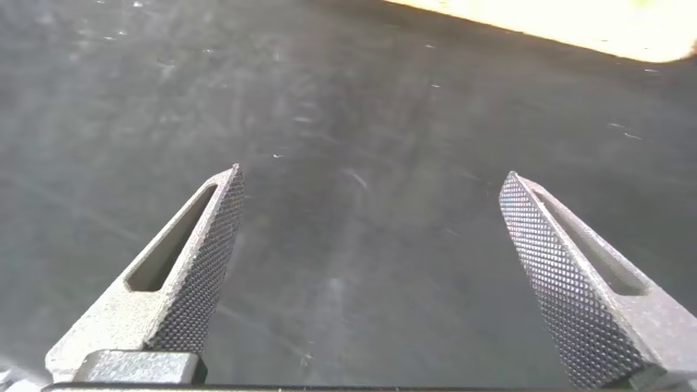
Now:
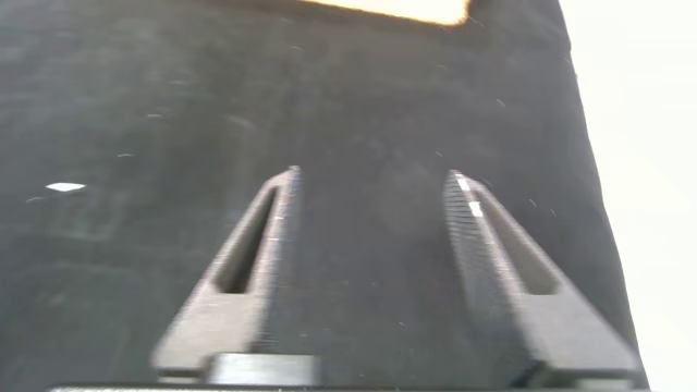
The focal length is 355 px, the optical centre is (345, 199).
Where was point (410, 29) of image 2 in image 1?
[596, 70]
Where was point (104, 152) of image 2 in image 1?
hidden
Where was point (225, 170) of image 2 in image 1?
[335, 233]
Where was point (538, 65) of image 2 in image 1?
out of view
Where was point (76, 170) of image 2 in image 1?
hidden
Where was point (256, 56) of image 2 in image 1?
[388, 93]
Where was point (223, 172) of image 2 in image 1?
[333, 235]
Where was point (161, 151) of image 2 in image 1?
[278, 200]
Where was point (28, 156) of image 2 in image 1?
[171, 184]
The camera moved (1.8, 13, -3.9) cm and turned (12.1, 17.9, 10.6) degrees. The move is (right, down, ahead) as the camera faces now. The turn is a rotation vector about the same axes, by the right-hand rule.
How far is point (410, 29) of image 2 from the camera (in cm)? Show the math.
Match in image 1: (596, 70)
Lens distortion: small
Corrected for the turn = (596, 70) rotated by (-12.1, -17.9, -10.6) degrees = (432, 135)
Shift in y = 135 − 29 = 106 px
Pixels from centre = 135 − 199 = -64 px
Depth = (focal length × move down − pixels from centre × move ahead) / shift = (355 × 13 − (-64) × (-3.9)) / 106 = (4615 − 249.6) / 106 = 4365.4 / 106 = 41.2 cm
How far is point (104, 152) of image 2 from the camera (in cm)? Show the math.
Match in image 1: hidden, so can't triangulate
Depth ≈ 31.7 cm
